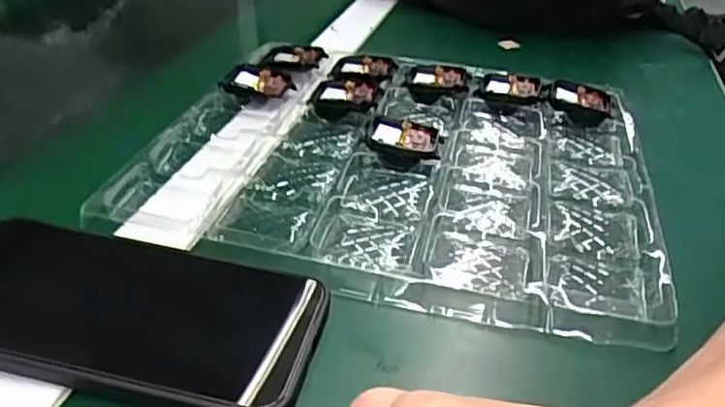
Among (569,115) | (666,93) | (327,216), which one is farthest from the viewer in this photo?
(666,93)

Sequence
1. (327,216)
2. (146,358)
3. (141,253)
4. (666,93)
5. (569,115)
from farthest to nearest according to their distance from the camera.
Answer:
(666,93) → (569,115) → (327,216) → (141,253) → (146,358)

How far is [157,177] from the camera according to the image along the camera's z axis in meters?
0.371

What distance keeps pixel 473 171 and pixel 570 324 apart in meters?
0.134

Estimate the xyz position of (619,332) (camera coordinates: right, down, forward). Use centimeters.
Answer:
(10.9, 5.5, 28.0)

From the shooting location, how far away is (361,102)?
444 millimetres

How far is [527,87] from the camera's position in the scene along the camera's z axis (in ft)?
1.548

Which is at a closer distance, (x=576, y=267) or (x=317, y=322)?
(x=317, y=322)

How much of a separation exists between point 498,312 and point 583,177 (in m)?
0.142

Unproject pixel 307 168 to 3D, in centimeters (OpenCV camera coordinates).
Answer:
(-3.2, -2.1, 38.9)

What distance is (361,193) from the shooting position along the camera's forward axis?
1.208 ft

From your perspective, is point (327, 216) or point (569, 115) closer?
point (327, 216)

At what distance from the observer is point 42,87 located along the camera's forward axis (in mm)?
885

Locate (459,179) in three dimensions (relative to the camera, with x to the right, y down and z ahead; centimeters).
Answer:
(5.7, -1.4, 38.7)

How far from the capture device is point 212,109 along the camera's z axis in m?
0.446

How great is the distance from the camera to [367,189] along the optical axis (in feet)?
1.219

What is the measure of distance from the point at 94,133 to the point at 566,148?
28.69 inches

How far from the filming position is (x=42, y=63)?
889mm

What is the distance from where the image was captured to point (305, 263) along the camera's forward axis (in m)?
0.301

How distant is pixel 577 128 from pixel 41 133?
0.724 meters

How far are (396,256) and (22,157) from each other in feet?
2.347

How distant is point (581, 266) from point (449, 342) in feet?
0.282

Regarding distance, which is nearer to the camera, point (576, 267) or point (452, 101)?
point (576, 267)
